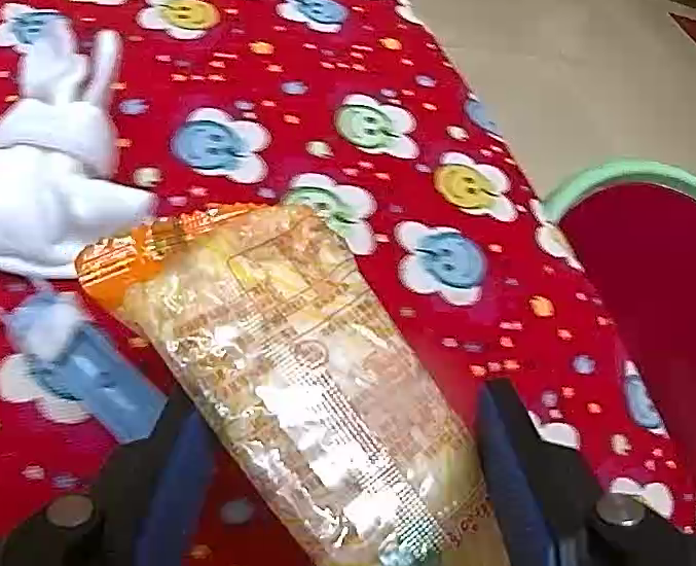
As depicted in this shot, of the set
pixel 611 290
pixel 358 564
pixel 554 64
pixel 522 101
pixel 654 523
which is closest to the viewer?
pixel 654 523

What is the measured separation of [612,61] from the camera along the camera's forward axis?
5.239 feet

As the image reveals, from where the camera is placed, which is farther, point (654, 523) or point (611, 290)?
point (611, 290)

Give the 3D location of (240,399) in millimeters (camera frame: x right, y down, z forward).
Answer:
(-18, 20, 104)

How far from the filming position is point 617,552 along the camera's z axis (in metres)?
0.069

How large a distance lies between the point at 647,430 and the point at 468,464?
0.546 feet

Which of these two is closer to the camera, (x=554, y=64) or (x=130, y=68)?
(x=130, y=68)

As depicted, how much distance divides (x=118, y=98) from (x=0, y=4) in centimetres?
8.9

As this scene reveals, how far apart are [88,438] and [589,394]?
0.183 meters

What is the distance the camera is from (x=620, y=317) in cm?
47.9

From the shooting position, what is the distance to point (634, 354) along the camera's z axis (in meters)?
0.492

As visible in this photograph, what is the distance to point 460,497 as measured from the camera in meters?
0.107

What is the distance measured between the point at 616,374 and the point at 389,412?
174mm

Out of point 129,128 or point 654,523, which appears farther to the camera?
point 129,128

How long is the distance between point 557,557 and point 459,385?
0.146m

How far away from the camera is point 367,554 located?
0.100m

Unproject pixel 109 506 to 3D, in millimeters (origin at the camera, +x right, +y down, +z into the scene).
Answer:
(-32, 31, 77)

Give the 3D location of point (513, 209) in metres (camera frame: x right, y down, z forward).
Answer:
(0.074, -0.032, 0.277)

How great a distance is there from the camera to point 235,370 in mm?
106

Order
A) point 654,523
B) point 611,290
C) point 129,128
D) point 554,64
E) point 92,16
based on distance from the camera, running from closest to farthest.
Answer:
point 654,523 → point 129,128 → point 92,16 → point 611,290 → point 554,64

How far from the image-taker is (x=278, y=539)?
6.83 inches

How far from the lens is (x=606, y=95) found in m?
1.478

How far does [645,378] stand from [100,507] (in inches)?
19.85
